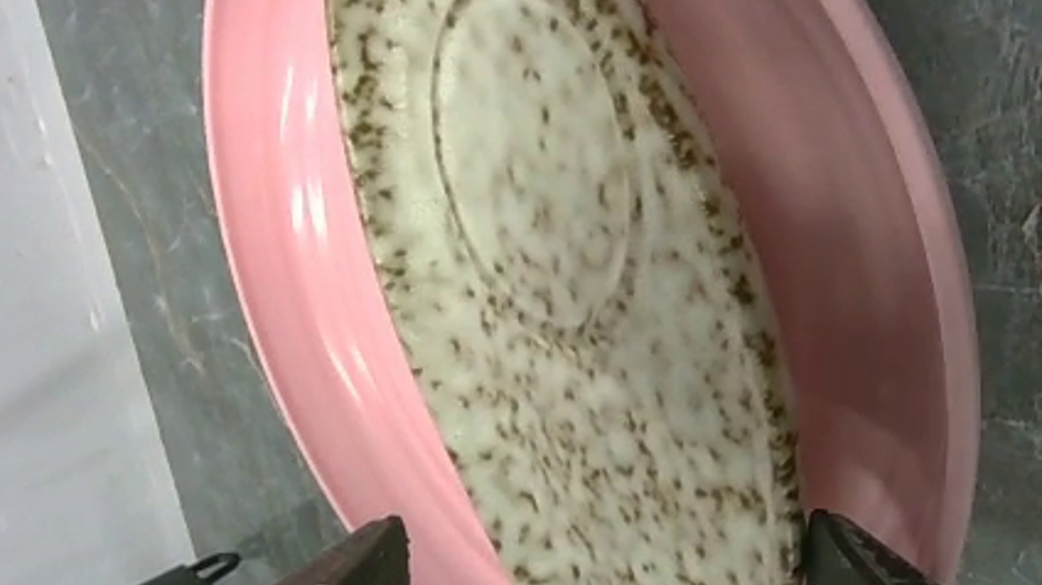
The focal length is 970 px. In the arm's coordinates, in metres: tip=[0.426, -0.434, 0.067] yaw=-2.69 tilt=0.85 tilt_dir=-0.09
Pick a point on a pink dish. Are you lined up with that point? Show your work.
Pink dish: pixel (878, 215)
Going straight down, the gripper lands at: (690, 484)
Gap right in the image ~ 0.015 m
Gap up in the image ~ 0.044 m
Image right, in the arm's axes = (cos(yaw), sin(yaw)) = (cos(-2.69), sin(-2.69)) = (-0.900, -0.436)
Image up, in the arm's axes = (-sin(yaw), cos(yaw)) = (0.436, -0.900)
Move = gap right * image right + gap up * image up = 0.015 * (-0.900, -0.436) + 0.044 * (0.436, -0.900) = (0.006, -0.046) m
New position = tip + move = (0.426, -0.434) + (0.006, -0.046) = (0.432, -0.480) m
Length of the move = sqrt(0.006**2 + (-0.046)**2) = 0.046 m
Lined up (within 0.02 m)? 0.046 >= 0.02, so no
